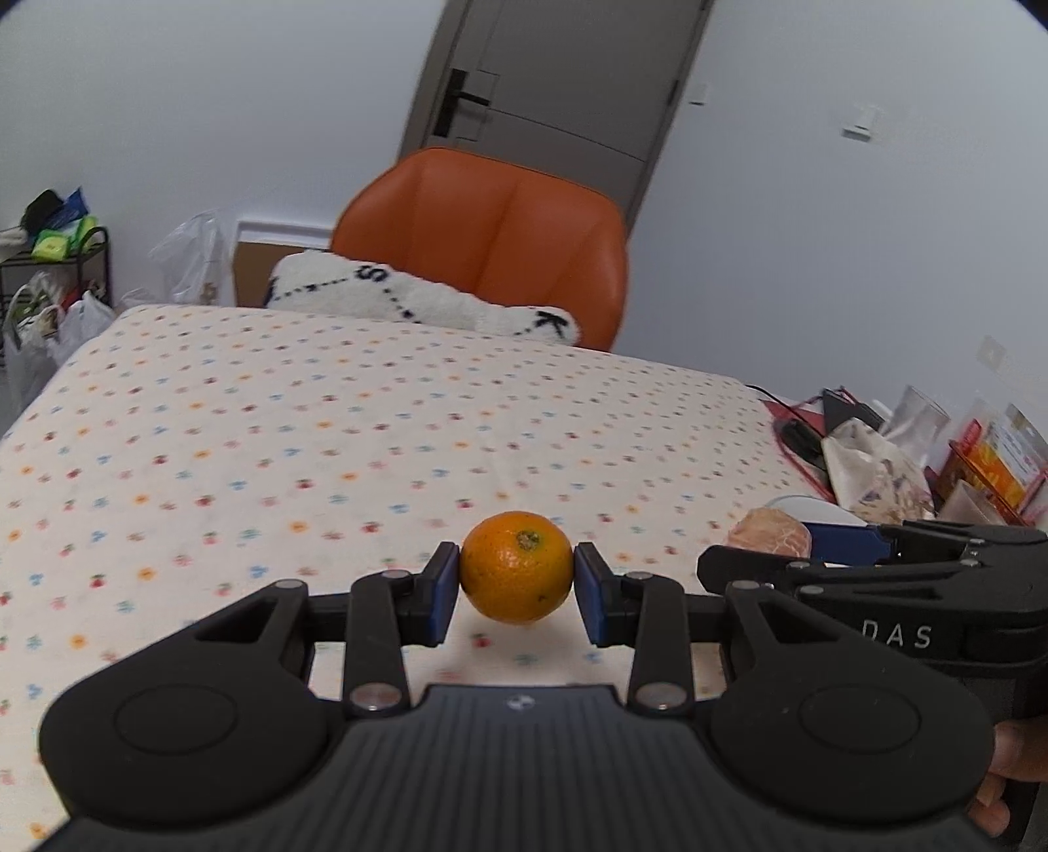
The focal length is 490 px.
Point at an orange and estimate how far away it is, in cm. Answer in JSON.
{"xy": [515, 563], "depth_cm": 14.1}
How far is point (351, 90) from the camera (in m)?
1.16
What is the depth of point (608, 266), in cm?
68.9
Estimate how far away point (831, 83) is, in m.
0.81
